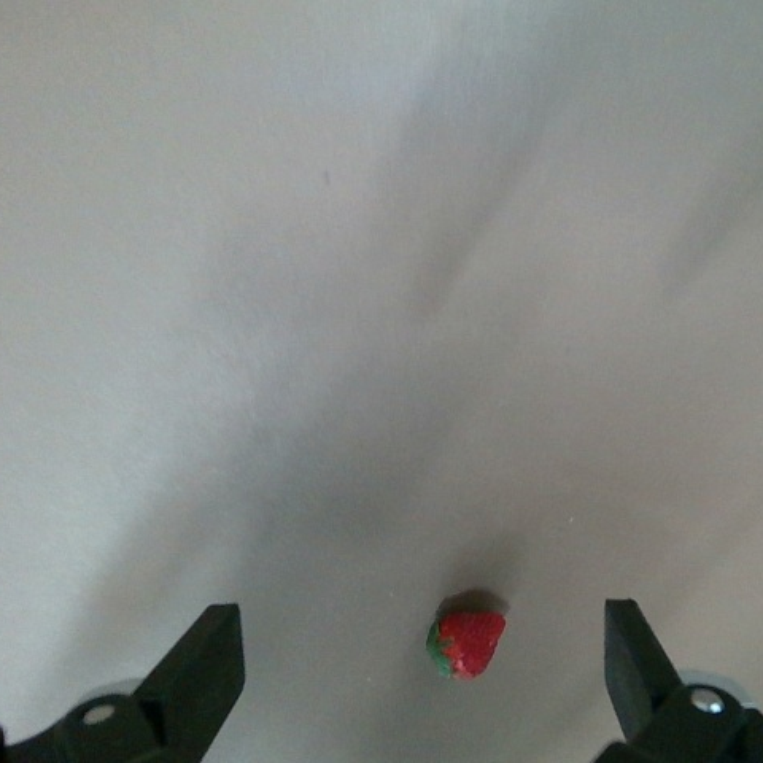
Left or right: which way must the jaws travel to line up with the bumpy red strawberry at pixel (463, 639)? Right.
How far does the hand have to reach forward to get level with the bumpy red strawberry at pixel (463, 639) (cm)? 11.4 centimeters.
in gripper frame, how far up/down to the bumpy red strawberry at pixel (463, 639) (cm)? Down 7.3 centimeters.
